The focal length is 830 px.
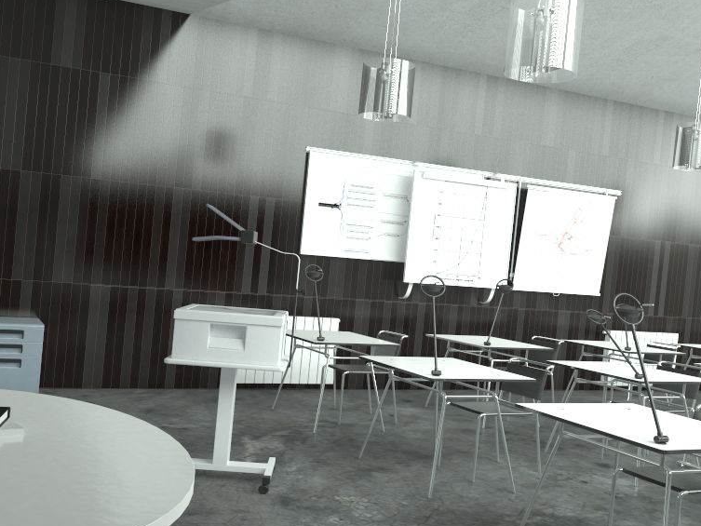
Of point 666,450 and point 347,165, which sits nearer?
point 666,450

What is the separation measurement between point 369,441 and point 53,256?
3.04 metres

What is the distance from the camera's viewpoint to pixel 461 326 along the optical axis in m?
8.45

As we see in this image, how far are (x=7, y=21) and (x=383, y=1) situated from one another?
3.06 metres

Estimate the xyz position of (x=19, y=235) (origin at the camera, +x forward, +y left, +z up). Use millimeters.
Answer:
(6633, 2654, 223)

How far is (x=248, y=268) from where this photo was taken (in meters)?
7.45

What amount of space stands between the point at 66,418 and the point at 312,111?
5721 mm

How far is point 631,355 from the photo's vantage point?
368 inches

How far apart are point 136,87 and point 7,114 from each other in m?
1.05

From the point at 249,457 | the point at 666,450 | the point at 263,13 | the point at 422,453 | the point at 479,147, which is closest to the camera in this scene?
the point at 666,450

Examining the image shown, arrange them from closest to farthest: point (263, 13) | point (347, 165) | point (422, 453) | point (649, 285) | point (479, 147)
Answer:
1. point (422, 453)
2. point (263, 13)
3. point (347, 165)
4. point (479, 147)
5. point (649, 285)

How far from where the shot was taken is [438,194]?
802cm

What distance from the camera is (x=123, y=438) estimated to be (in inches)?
82.9

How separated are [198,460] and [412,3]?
177 inches

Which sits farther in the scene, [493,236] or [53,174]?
[493,236]

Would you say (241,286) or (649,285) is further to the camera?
(649,285)

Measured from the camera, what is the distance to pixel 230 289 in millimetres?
7396

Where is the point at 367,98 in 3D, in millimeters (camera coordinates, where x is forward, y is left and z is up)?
(5581, -113, 1109)

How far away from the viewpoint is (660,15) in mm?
7553

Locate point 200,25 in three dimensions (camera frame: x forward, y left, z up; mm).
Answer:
(7246, 1306, 2069)

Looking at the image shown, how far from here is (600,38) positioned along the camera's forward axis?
790cm

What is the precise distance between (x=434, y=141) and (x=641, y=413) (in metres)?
4.94

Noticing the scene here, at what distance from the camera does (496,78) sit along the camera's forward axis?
855 cm
